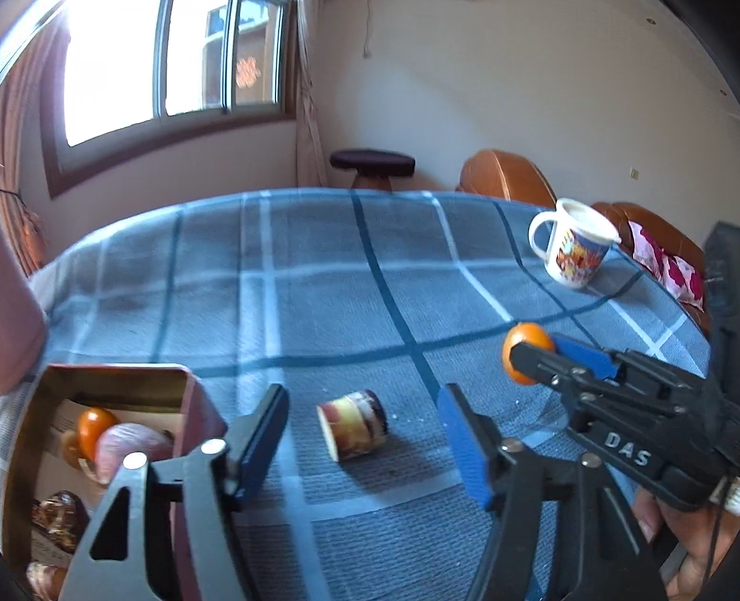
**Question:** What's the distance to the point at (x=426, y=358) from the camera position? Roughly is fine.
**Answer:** The camera is 21 cm from the point at (x=426, y=358).

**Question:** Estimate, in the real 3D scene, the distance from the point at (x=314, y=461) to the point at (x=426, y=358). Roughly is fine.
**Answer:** Roughly 11 cm.

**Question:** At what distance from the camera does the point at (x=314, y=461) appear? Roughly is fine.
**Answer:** Approximately 14 cm.

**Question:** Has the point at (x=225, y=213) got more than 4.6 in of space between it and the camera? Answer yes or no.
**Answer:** yes

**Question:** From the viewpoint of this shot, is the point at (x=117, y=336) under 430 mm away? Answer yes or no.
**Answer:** yes

